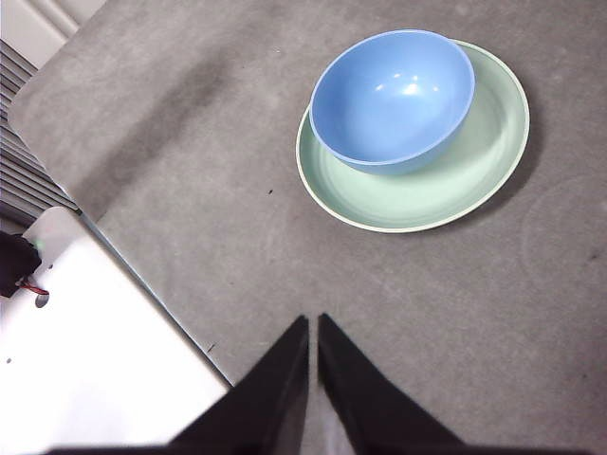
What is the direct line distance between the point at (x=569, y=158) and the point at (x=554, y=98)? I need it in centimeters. Measured in 3D, the distance from the point at (x=569, y=158) to the point at (x=554, y=98) is 6.1 centimeters.
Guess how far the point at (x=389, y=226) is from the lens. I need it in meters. Relative to the camera, the point at (x=389, y=226) sits at a depth of 0.358 meters.
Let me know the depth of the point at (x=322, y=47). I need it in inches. The distance from the camera to the point at (x=322, y=47) is 19.0 inches.
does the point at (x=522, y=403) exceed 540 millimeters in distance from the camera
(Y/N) N
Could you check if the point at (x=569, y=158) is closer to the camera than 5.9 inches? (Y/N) N
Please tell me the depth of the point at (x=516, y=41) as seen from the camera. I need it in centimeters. The z-distance from the camera to the point at (x=516, y=41) is 40.3 centimeters.
